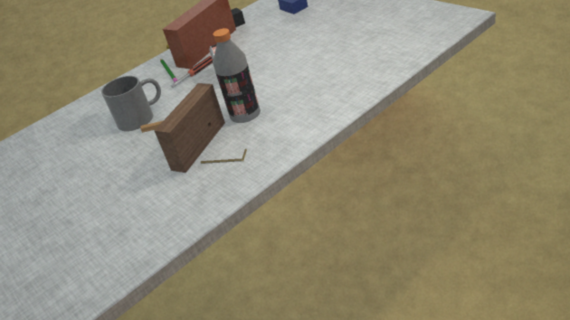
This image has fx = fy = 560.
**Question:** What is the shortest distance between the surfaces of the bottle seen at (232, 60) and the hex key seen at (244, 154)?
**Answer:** about 92 mm

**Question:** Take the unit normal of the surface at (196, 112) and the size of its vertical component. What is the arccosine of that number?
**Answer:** about 90°

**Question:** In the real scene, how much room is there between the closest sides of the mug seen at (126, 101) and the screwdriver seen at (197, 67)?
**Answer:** about 62 mm

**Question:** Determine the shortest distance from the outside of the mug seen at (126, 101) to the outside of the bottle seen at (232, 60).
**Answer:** about 168 mm

